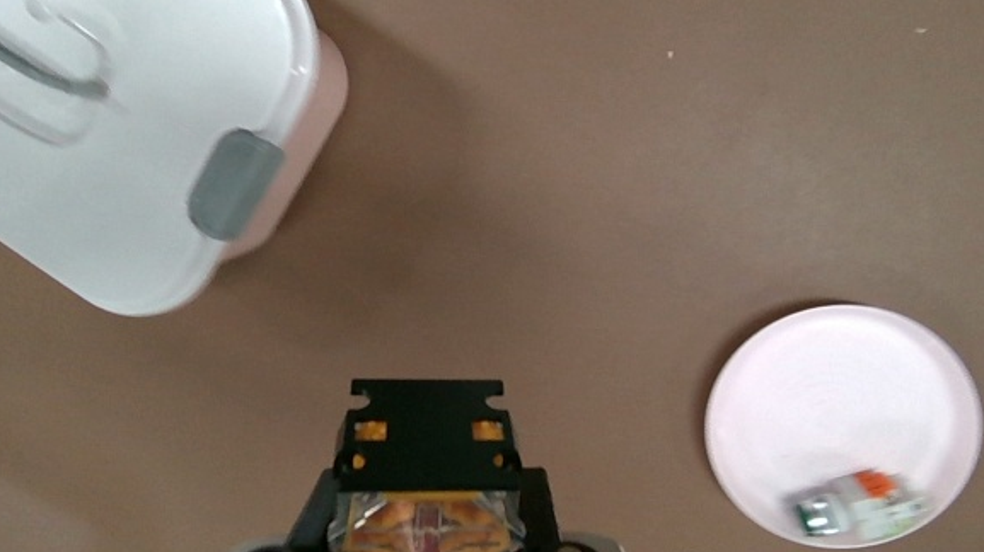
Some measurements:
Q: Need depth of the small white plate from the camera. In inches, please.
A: Roughly 19.2 inches from the viewpoint.
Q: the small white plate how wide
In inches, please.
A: It measures about 7.5 inches.
